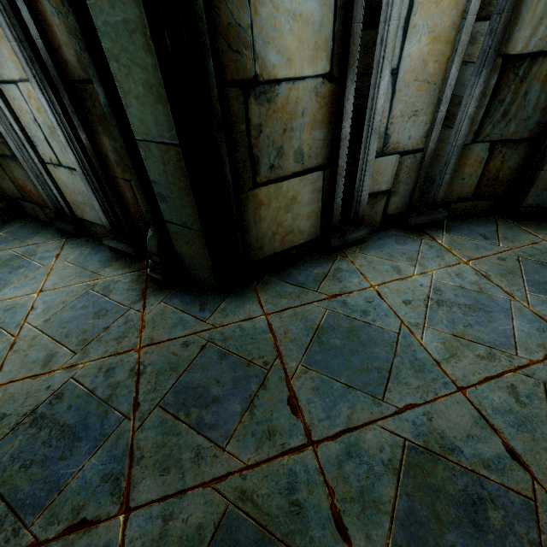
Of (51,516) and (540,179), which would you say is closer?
(51,516)

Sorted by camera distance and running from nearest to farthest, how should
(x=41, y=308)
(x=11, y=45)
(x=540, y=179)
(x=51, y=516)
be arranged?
(x=51, y=516), (x=11, y=45), (x=41, y=308), (x=540, y=179)

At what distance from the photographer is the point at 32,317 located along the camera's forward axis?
2.26 metres

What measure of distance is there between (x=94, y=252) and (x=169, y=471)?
2.40 m

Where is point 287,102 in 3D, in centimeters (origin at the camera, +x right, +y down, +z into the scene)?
(9, -109, 175)

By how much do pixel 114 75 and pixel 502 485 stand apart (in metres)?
2.83

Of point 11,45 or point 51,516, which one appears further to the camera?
point 11,45

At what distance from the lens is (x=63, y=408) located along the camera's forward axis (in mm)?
1671

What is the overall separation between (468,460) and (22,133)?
4017 mm

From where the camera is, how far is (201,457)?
143 centimetres

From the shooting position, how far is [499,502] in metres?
1.24

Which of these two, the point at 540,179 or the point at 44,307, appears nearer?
the point at 44,307

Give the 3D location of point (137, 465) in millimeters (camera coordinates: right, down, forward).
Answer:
(-709, 998, 1422)

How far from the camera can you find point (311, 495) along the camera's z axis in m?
1.29

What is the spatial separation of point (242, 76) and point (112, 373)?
2011 millimetres

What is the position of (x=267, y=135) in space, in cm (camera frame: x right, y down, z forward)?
(-4, -91, 180)

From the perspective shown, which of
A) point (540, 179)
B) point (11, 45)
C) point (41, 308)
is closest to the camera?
point (11, 45)

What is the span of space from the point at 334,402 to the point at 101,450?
1.32m

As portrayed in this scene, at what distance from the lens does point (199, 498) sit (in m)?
1.30

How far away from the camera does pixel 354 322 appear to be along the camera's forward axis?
6.68ft

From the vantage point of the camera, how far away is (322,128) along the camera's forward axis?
6.50ft

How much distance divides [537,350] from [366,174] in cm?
174

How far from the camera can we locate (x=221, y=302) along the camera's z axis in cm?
227
